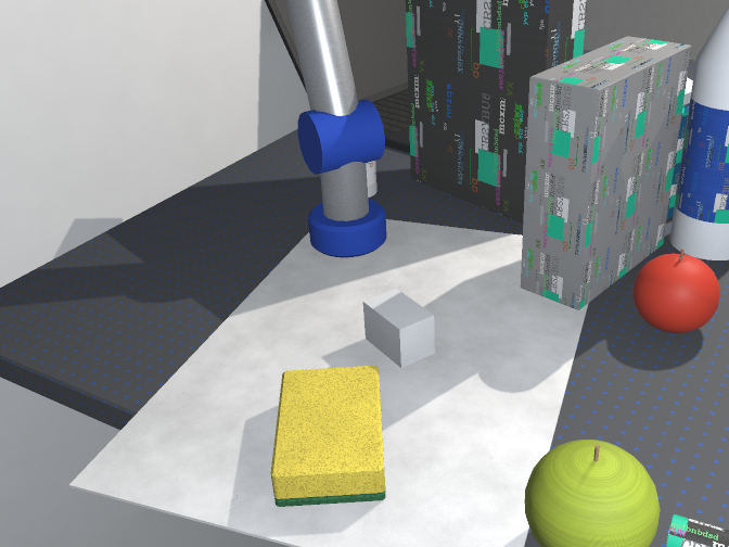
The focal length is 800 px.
Query: Distance, the box at pixel [600, 165] to the sponge at pixel [329, 437]? Give it in cm. Tell me briefly.
Result: It comes to 31.3 cm.
Query: How far is the surface at [516, 181] beyond the sponge at pixel [329, 437] as seen from the camera? Give it in cm. Tell me briefly.
Result: Approximately 31.2 cm.
Query: Camera distance of the box at pixel [600, 165]? Give it in cm. Tell me briefly.
Result: Depth: 64.7 cm.
Query: Can you tell if the block at pixel [399, 327] is closer to the camera than the surface at [419, 101]? Write 1 for yes and 0 for no.
Result: 1
Query: What is the distance between the camera and the surface at [353, 200]? Give it in cm. Tell me briefly.
Result: I'd say 80.0 cm.
Query: Does the surface at [259, 544] appear closer to the camera than the surface at [387, 418] in this picture? Write 1 for yes and 0 for no.
Result: 0
Query: What's the depth of the surface at [295, 379] in this frame? Give it in cm. Tell me briefly.
Result: The camera is 59.5 cm from the surface at [295, 379].
